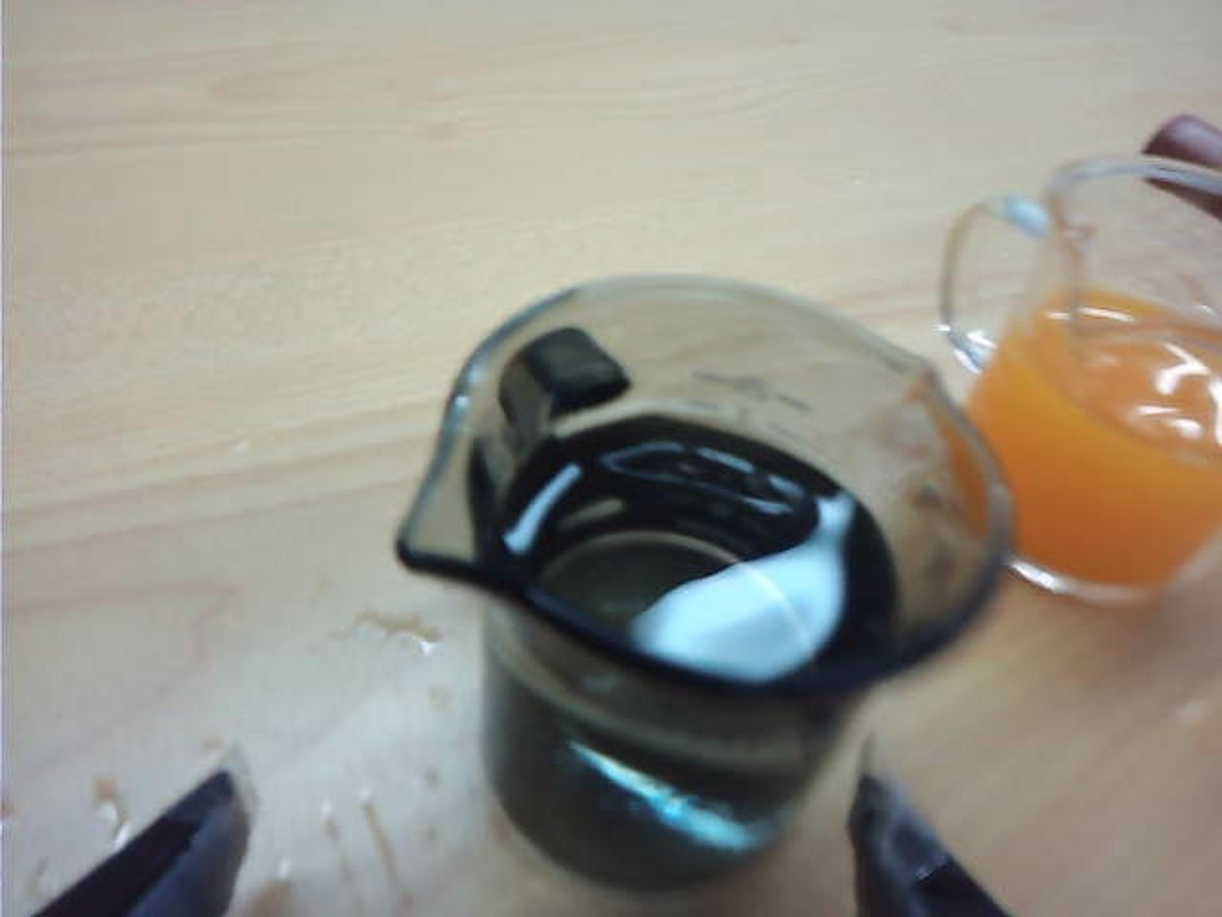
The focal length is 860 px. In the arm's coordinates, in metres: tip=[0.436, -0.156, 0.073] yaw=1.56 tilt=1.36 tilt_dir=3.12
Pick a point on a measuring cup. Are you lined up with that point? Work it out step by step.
Measuring cup: pixel (1096, 396)
Where the gripper would land if it went straight down: (541, 913)
Error right in the image ~ 0.082 m
Error up in the image ~ 0.067 m
Image right, in the arm's axes = (cos(yaw), sin(yaw)) = (cos(1.56), sin(1.56)) = (0.011, 1.000)
Image up, in the arm's axes = (-sin(yaw), cos(yaw)) = (-1.000, 0.011)
Move = error right * image right + error up * image up = 0.082 * (0.011, 1.000) + 0.067 * (-1.000, 0.011) = (-0.066, 0.083) m
Target = tip + move = (0.436, -0.156) + (-0.066, 0.083) = (0.370, -0.073) m
Distance to move = sqrt((-0.066)**2 + 0.083**2) = 0.106 m
Lined up (within 0.02 m)? 0.106 >= 0.02, so no
